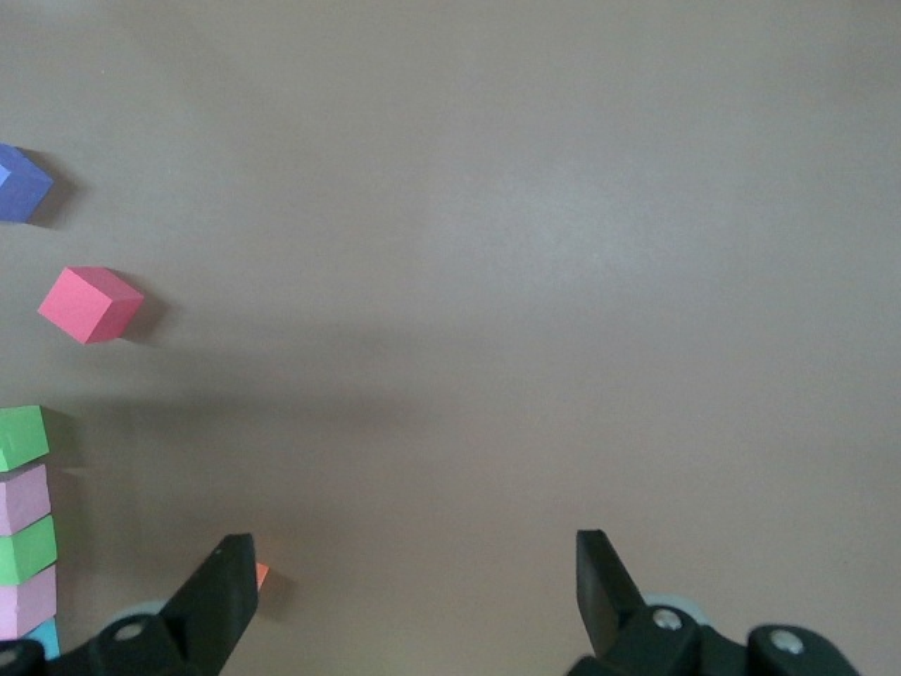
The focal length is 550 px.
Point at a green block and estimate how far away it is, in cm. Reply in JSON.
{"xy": [23, 437], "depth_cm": 62.3}
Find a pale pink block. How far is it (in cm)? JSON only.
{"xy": [23, 486], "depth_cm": 62.5}
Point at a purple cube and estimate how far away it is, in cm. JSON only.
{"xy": [26, 183], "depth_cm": 57.5}
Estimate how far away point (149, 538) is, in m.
0.67
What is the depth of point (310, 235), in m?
0.62
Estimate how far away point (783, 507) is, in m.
0.64
